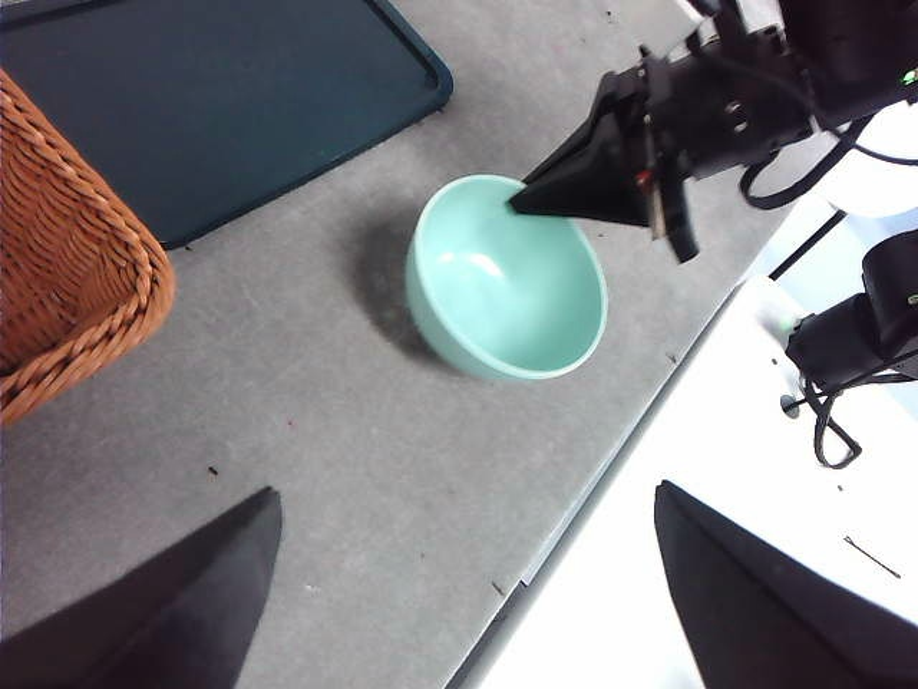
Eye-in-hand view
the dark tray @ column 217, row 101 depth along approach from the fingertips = 31 cm
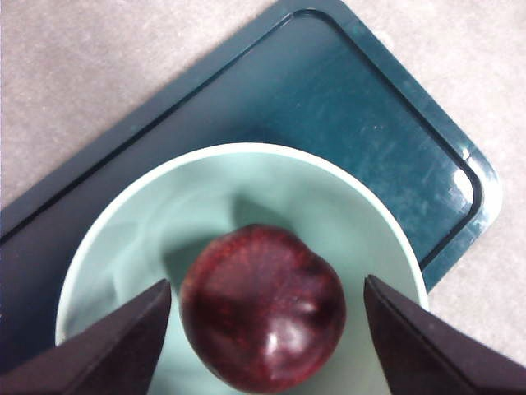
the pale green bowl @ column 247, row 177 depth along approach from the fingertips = 4 cm
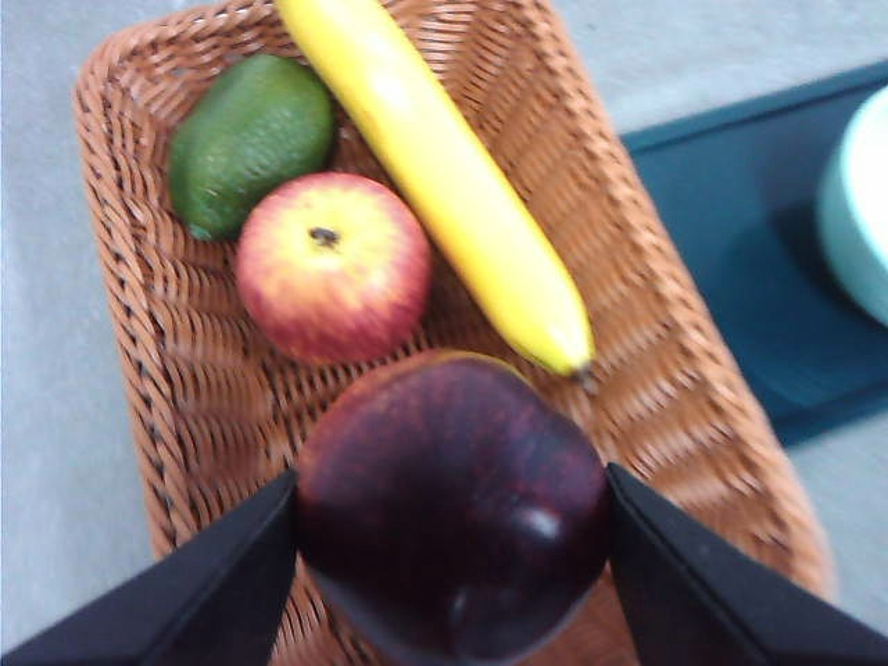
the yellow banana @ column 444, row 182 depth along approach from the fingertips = 15 cm
